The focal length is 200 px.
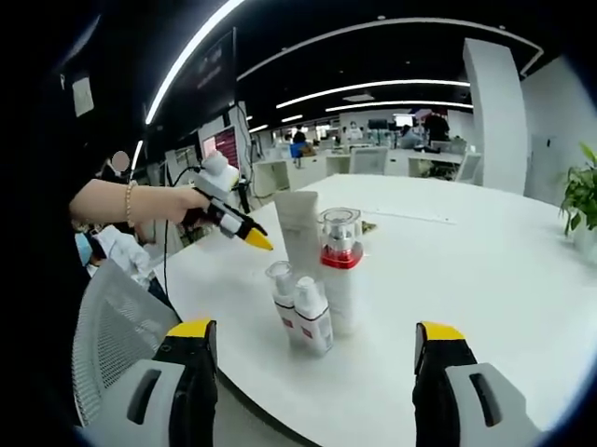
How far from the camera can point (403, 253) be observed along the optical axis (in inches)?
15.23

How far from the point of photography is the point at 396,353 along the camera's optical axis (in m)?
0.196

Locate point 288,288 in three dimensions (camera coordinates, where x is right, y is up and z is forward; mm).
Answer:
(-22, -57, 193)

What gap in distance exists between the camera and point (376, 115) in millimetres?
4714

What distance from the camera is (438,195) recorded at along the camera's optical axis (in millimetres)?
699

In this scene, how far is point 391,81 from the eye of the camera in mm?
3318

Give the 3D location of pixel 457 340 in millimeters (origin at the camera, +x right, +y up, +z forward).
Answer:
(75, -56, 68)

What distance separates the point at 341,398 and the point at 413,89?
604.0cm

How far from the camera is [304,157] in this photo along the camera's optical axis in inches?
110.22

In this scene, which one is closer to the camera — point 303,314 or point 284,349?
point 303,314

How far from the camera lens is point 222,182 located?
0.306 metres

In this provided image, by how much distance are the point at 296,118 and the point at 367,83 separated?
229.1 cm

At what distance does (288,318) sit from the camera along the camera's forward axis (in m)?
0.205

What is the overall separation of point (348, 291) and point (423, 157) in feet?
8.189

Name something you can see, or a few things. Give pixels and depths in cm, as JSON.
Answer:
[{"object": "red-banded bottle", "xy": [340, 270], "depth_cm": 18.7}, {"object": "white tube", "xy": [302, 233], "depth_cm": 21.3}]

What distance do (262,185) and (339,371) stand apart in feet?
12.869

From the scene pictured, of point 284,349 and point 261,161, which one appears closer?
point 284,349

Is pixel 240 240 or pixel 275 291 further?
pixel 240 240
